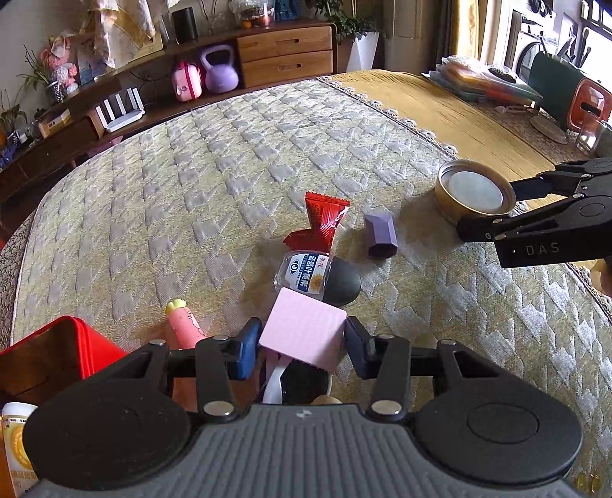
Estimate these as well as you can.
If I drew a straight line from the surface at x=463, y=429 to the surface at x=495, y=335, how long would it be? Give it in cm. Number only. 14.0
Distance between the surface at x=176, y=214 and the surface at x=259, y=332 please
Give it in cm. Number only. 16.1
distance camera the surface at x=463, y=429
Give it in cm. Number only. 4.7
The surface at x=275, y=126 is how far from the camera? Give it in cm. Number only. 32.4
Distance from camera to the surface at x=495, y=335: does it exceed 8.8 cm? yes
